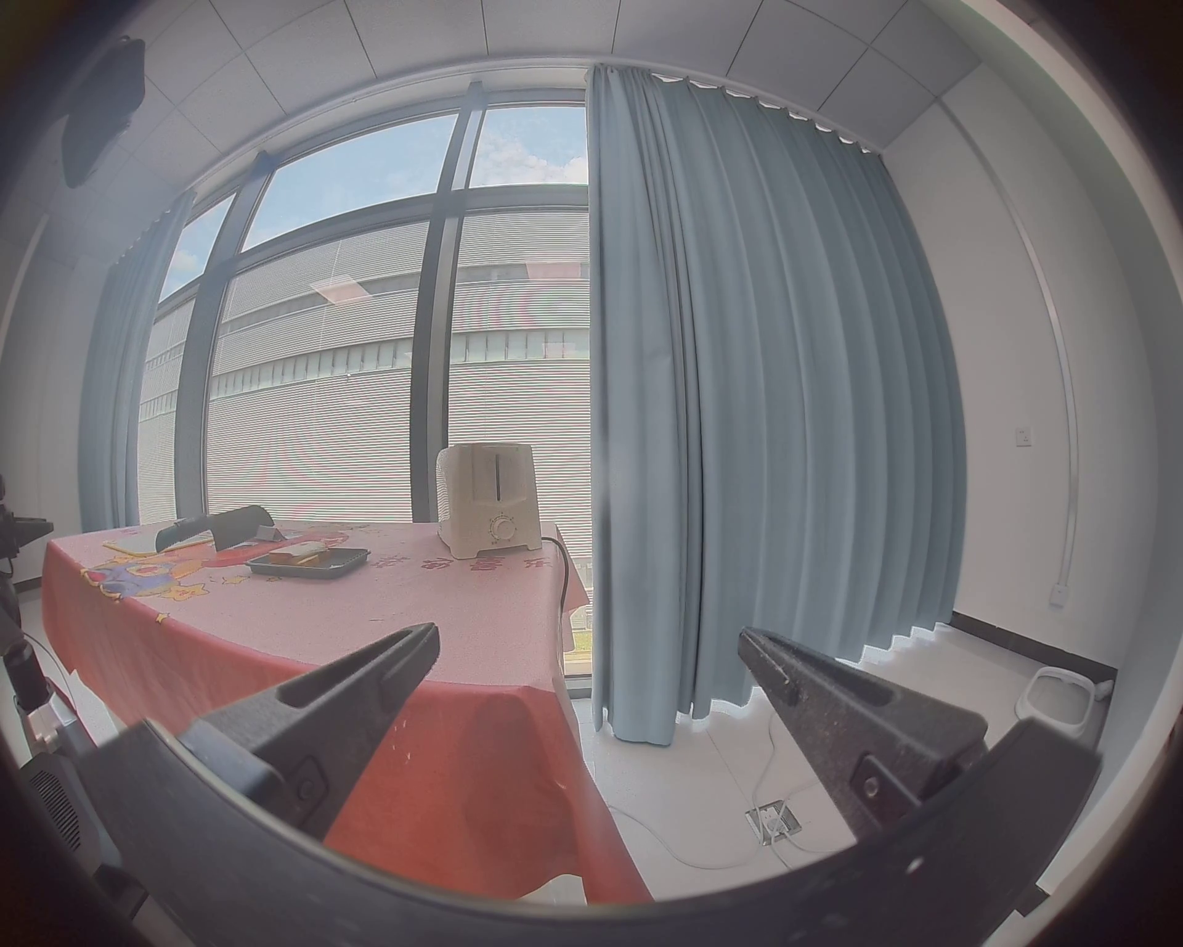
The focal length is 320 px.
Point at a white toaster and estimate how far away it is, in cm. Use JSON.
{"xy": [487, 491], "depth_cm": 44.1}
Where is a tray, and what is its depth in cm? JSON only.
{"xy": [347, 563], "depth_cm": 33.1}
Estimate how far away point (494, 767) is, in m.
0.147
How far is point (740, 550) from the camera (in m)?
0.936
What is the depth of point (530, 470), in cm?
47.9
